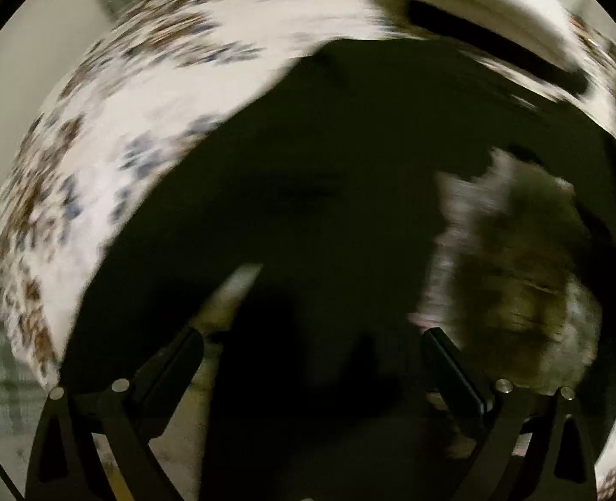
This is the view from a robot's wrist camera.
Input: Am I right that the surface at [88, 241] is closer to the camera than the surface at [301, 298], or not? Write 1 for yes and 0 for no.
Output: 0
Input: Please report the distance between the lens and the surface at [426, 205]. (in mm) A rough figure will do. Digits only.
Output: 179
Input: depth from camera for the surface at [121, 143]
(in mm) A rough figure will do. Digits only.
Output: 266
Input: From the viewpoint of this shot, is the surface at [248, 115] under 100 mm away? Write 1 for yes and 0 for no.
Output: 0
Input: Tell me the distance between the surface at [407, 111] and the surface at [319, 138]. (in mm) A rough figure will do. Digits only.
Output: 92
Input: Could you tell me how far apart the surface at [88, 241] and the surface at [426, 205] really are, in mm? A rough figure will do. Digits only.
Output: 349
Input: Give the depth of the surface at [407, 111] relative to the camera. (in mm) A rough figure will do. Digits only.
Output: 211
